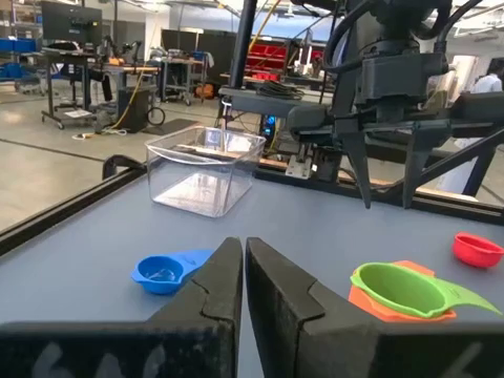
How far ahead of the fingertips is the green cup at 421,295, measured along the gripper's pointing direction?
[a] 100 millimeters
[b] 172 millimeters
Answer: b
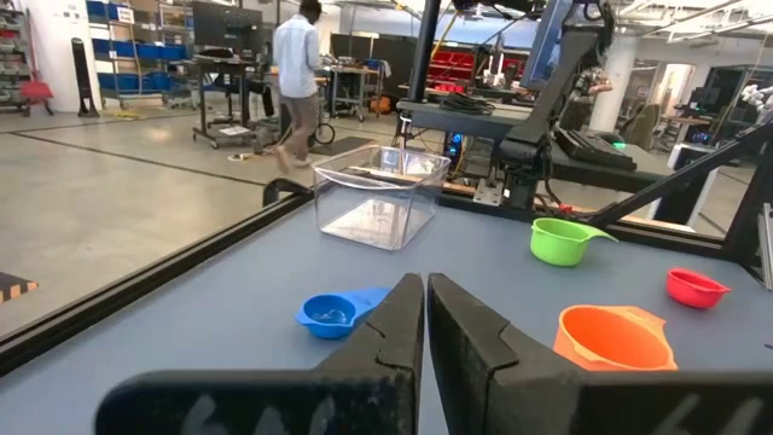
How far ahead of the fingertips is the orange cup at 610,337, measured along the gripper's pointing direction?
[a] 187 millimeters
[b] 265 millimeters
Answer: a
